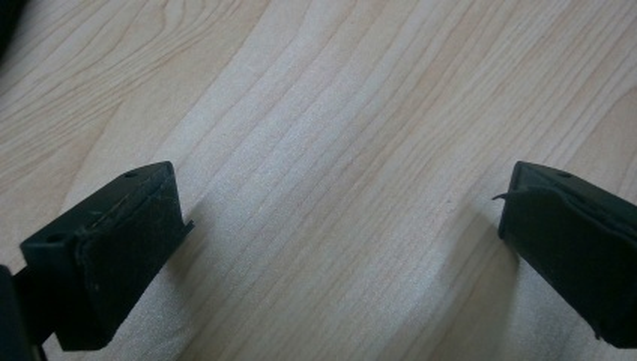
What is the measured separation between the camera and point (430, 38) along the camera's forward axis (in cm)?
12.6

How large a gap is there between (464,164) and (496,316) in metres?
0.045

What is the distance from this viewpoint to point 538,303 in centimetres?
8.8

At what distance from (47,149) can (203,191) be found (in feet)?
0.183

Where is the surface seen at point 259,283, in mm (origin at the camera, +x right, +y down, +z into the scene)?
(-16, 29, 90)

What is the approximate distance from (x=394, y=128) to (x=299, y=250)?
0.168ft

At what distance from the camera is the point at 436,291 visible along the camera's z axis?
8.9 centimetres

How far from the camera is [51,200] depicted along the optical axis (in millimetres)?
99

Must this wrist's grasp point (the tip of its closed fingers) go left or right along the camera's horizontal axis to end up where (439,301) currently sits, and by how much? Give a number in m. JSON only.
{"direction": "right", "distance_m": 0.023}

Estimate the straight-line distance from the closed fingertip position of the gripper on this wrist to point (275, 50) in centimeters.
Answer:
6.2

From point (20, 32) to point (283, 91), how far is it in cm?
10.7

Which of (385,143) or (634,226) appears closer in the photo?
(634,226)

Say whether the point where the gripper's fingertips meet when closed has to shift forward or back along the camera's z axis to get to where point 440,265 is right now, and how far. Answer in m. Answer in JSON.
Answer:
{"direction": "back", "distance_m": 0.020}

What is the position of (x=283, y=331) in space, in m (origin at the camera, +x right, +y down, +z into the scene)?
(-0.009, 0.040, 0.086)

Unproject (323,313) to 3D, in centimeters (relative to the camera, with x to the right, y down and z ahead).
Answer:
(0.2, 3.6, 8.7)

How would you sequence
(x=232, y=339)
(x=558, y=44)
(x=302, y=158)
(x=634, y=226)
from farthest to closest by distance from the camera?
(x=558, y=44) > (x=302, y=158) > (x=232, y=339) > (x=634, y=226)

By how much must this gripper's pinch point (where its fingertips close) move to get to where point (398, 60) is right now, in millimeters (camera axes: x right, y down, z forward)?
(20, -51, 9)

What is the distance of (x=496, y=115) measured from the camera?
0.367ft

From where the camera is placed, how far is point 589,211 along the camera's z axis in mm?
62

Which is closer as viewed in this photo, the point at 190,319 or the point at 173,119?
the point at 190,319

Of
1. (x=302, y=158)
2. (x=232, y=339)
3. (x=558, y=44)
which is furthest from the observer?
(x=558, y=44)

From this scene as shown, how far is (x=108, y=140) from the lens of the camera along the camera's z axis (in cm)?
10.8

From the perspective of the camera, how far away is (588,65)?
0.121m

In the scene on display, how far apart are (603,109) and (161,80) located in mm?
157

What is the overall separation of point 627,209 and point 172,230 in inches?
3.82

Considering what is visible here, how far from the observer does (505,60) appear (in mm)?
122
